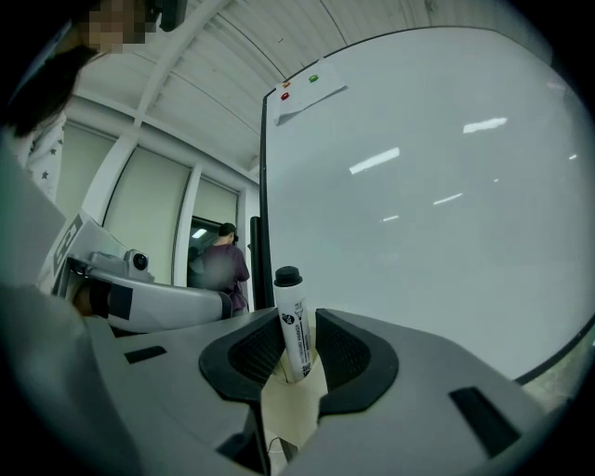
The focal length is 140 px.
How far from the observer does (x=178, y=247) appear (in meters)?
1.17

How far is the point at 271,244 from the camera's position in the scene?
0.24m

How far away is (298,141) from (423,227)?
0.850 feet

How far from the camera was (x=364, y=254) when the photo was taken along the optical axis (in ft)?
0.50

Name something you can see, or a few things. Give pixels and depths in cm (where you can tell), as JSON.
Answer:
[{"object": "white marker", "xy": [294, 323], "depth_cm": 8.5}, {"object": "whiteboard", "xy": [438, 186]}]

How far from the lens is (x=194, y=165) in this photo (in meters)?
1.49

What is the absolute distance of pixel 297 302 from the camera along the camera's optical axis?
0.09m

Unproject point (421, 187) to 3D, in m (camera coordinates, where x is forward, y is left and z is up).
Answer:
(0.124, -0.140, 0.057)

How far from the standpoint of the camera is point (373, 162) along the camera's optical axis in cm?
16.2

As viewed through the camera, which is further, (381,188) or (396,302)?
(381,188)

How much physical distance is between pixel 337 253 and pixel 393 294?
0.265ft

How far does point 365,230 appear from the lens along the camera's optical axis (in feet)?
0.51

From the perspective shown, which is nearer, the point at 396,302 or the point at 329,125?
the point at 396,302

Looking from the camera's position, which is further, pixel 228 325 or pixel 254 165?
pixel 254 165

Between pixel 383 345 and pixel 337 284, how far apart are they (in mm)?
117

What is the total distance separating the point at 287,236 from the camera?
0.22 meters

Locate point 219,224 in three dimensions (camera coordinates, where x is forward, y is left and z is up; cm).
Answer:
(185.0, 111.7, 18.3)

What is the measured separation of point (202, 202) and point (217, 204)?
22.5cm
